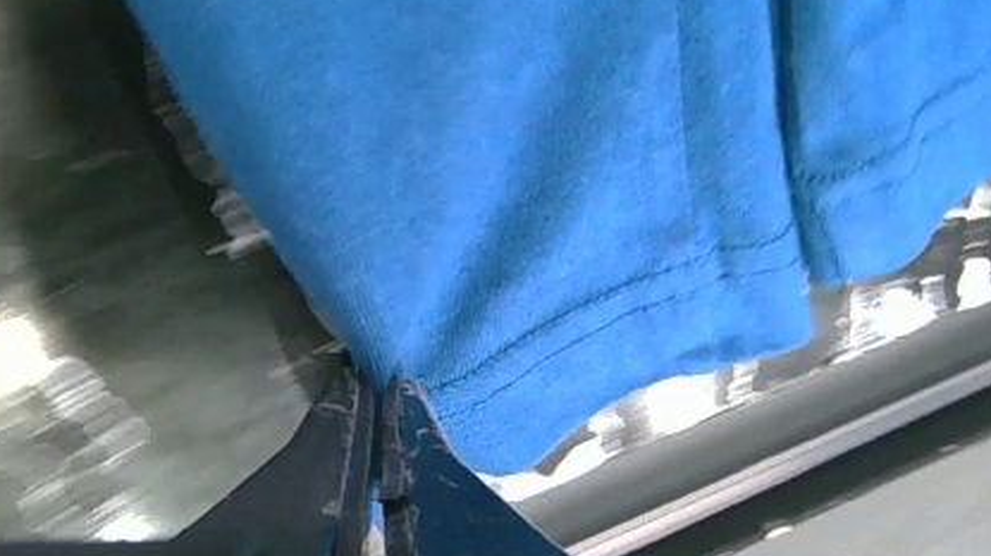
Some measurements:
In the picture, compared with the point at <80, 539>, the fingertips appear higher.
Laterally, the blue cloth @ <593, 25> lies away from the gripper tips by 3.3cm to the right.
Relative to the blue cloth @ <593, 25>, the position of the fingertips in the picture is lower.
